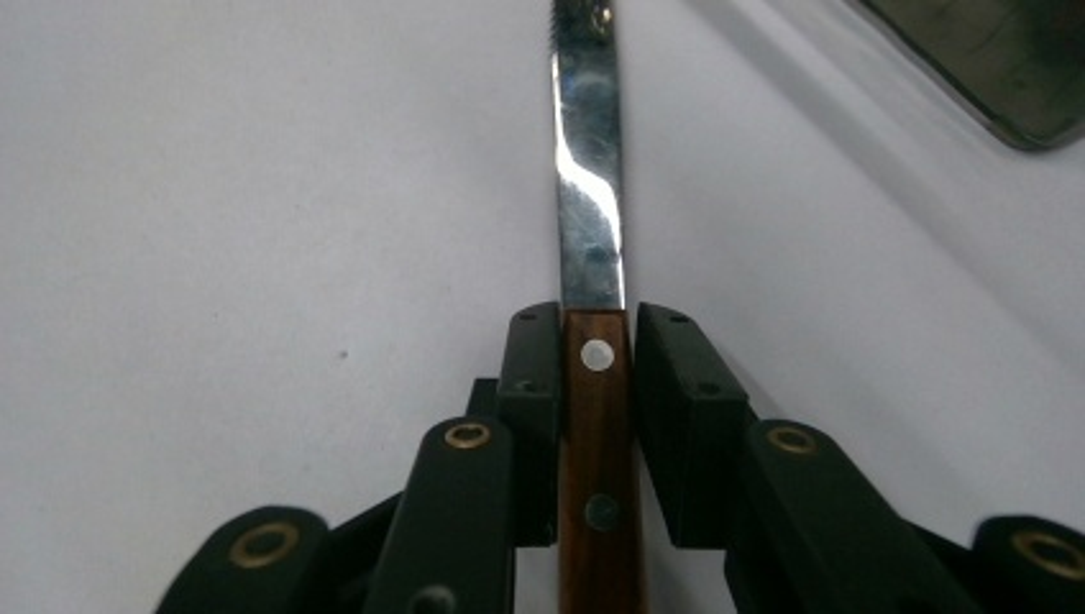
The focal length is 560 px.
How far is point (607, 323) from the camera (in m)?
0.093
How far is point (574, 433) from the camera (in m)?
0.088
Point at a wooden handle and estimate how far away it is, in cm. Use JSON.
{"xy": [600, 556], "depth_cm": 8.4}
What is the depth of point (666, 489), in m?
0.078
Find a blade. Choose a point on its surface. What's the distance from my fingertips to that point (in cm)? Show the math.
Where the fingertips would meet: at (586, 349), depth ≈ 11.2 cm
Blade: at (582, 62), depth ≈ 10.9 cm
Forward = object depth − fingertip depth = 10.9 − 11.2 = -0.3 cm
Right of the fingertips ≈ -0.1 cm
Down from the fingertips ≈ -5.7 cm
Straight-line distance = √(forward² + right² + down²) = √((-0.3)² + (-0.1)² + (-5.7)²) = 5.7 cm
